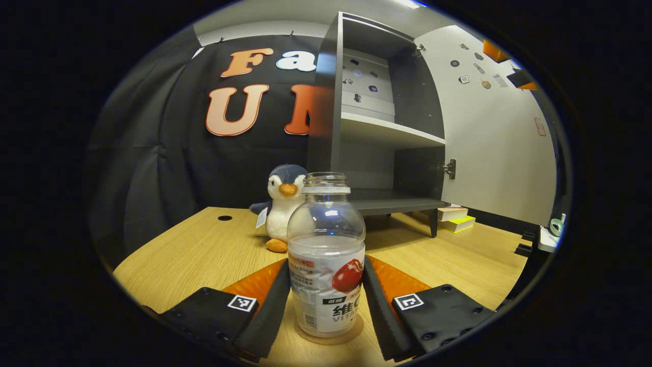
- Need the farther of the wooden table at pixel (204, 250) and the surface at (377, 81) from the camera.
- The surface at (377, 81)
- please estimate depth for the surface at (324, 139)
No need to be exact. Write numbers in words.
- Three hundred thirty-six millimetres
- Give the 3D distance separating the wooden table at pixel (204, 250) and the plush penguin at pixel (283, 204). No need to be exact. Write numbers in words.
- Two hundred forty-eight millimetres
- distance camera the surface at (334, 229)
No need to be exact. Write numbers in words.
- One hundred five millimetres
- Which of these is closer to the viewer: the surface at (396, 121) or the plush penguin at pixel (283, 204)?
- The plush penguin at pixel (283, 204)
